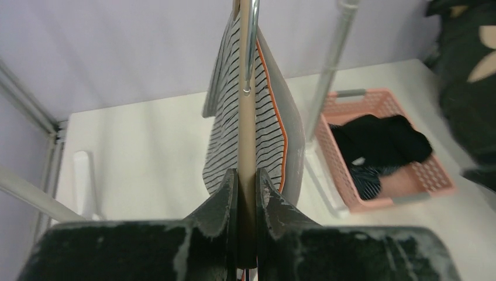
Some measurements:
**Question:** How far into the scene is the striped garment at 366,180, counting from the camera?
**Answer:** Around 55.5 centimeters.

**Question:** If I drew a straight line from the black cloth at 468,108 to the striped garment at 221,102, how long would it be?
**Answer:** Around 66.7 centimeters.

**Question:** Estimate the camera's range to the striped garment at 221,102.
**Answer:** Around 19.4 centimeters.

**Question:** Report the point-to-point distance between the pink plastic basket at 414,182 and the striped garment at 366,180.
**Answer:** Around 12.7 centimeters.

